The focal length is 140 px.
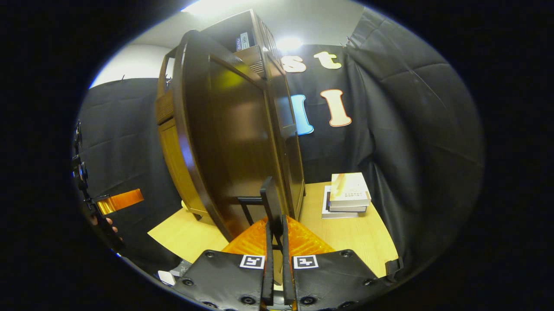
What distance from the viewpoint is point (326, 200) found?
0.620 metres

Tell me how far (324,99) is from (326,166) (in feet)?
1.649

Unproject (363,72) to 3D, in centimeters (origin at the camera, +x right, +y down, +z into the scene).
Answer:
(54.0, -61.9, 58.2)

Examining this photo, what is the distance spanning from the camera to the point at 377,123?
0.634 meters

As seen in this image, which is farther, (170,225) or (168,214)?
(168,214)

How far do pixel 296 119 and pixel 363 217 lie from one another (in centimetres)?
73.7

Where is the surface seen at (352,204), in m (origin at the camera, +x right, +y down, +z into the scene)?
(0.288, 0.198, 0.450)

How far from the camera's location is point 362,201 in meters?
0.424

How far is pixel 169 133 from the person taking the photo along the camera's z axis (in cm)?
43.1

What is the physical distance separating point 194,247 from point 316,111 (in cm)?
107.5

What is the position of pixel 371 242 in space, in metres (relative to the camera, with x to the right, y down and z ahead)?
(0.321, 0.327, 0.306)

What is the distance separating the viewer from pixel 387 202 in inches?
25.03

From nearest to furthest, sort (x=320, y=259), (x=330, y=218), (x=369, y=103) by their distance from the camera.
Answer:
(x=320, y=259) → (x=330, y=218) → (x=369, y=103)

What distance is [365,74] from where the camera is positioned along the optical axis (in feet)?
1.879

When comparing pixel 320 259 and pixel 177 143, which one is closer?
pixel 320 259

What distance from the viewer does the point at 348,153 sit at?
32.38 inches

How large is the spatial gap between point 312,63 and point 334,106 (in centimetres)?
42.5

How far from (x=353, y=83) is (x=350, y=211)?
2.748ft

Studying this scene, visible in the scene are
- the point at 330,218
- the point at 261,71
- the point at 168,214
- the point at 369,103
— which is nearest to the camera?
the point at 261,71

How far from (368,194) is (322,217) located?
0.225 m

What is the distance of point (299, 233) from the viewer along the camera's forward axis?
0.322 feet

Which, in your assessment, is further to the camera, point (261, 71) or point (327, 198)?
point (327, 198)

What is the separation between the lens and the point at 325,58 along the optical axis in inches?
28.16
